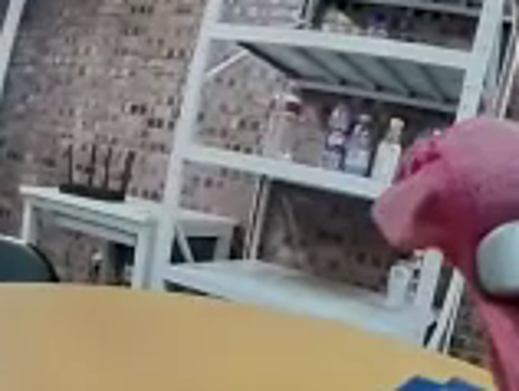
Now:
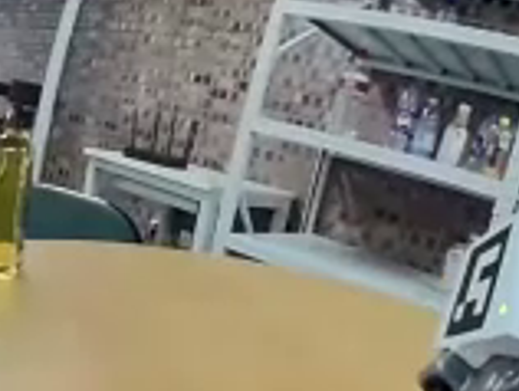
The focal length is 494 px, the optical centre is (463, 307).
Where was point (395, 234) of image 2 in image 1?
[341, 255]
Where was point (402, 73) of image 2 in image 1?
[336, 92]
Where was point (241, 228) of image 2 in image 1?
[180, 259]
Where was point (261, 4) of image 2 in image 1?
[192, 30]
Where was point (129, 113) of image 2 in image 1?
[67, 148]
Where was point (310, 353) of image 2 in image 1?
[215, 385]
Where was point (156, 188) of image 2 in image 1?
[94, 223]
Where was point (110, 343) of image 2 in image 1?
[4, 388]
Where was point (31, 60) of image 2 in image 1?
out of view
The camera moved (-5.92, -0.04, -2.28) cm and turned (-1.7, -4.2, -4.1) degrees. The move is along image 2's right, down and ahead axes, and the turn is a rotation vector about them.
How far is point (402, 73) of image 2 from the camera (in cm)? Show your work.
In image 1: (336, 92)
Lens distortion: too large to triangulate
Depth by eye ≈ 201.8 cm
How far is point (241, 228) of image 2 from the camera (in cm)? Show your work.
In image 1: (180, 259)
Lens distortion: too large to triangulate
Depth by eye ≈ 176.7 cm
